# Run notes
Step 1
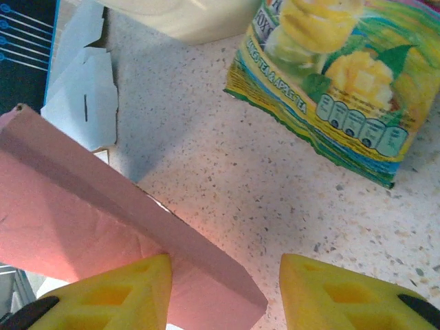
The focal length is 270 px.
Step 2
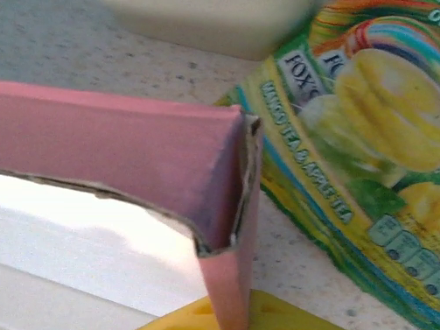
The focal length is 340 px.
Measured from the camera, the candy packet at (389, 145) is 0.123 metres away.
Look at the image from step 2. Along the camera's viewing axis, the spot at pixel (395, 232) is 0.120 metres out.
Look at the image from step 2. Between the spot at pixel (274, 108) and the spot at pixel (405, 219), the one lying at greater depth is the spot at pixel (274, 108).
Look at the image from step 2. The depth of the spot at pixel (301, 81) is 0.142 metres.
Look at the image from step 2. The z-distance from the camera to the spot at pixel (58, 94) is 0.069 metres.
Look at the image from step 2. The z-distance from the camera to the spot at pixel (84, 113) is 0.064 metres.
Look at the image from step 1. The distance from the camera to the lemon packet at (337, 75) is 0.117 metres.
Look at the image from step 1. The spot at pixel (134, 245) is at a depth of 0.087 metres.
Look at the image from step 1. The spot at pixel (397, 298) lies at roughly 0.061 metres from the camera.
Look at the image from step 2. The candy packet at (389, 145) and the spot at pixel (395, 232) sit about 0.032 metres from each other.
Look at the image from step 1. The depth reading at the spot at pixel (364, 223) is 0.136 metres.
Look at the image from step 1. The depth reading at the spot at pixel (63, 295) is 0.064 metres.
